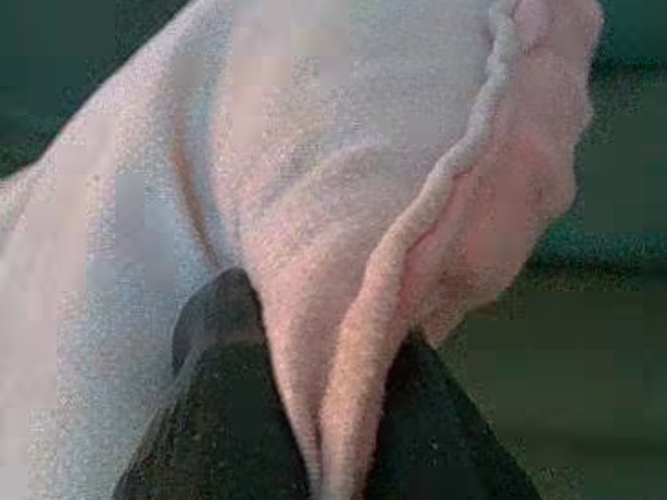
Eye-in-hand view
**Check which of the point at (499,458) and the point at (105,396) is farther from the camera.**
Of the point at (499,458) and the point at (105,396), the one with the larger depth is the point at (105,396).

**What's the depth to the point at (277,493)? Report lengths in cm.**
Along the camera's viewing axis, the point at (277,493) is 6.0 cm out.

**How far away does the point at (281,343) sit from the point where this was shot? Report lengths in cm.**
From the viewpoint of this photo, the point at (281,343) is 7.1 cm away.

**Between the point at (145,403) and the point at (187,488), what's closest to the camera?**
Out of the point at (145,403) and the point at (187,488), closest to the camera is the point at (187,488).

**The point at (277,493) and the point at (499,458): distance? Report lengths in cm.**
Measured point to point, the point at (277,493) and the point at (499,458) are 2.0 cm apart.

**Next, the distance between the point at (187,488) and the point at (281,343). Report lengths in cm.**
The Euclidean distance from the point at (187,488) to the point at (281,343) measures 1.7 cm.

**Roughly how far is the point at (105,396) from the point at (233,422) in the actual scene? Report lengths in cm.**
Going straight from the point at (105,396) to the point at (233,422) covers 3.3 cm.

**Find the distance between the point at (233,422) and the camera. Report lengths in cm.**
The point at (233,422) has a depth from the camera of 6.3 cm.

